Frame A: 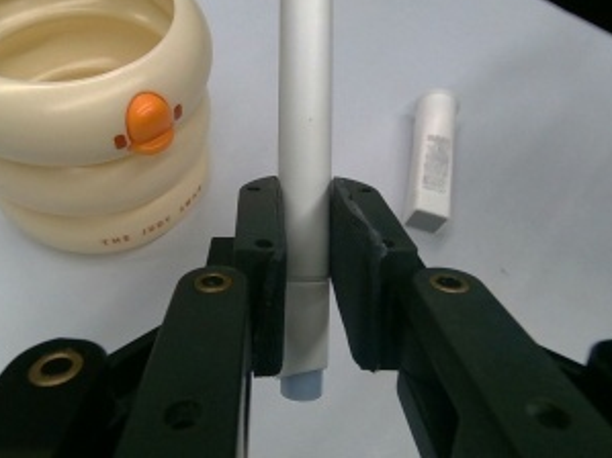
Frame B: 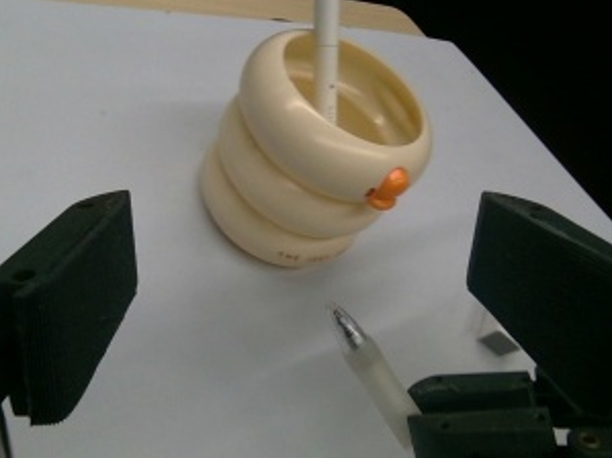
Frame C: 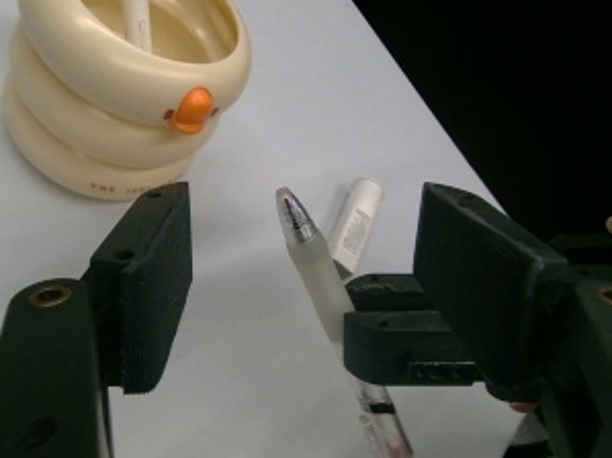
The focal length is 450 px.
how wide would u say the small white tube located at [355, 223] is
25 mm
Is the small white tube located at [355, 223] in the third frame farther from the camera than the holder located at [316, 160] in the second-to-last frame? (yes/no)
yes
